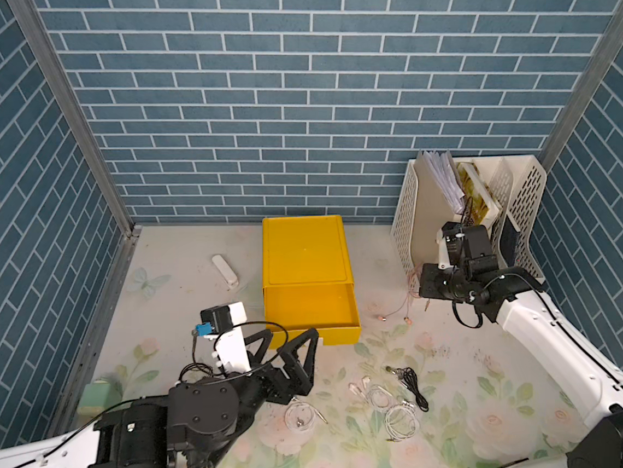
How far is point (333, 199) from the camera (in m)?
1.20
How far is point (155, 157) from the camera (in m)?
1.09
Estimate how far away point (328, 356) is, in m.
0.96
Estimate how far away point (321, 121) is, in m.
1.01
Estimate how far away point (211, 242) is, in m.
1.19
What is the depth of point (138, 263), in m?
1.15
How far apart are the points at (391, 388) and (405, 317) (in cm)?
16.5
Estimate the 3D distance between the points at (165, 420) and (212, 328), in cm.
11.5
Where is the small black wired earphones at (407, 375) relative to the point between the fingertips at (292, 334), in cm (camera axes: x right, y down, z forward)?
25.4, 15.5, 33.3
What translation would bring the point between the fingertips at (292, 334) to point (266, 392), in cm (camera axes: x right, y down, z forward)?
-3.0, 6.0, -8.0
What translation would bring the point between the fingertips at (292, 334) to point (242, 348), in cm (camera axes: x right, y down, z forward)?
-5.8, 0.1, -9.4
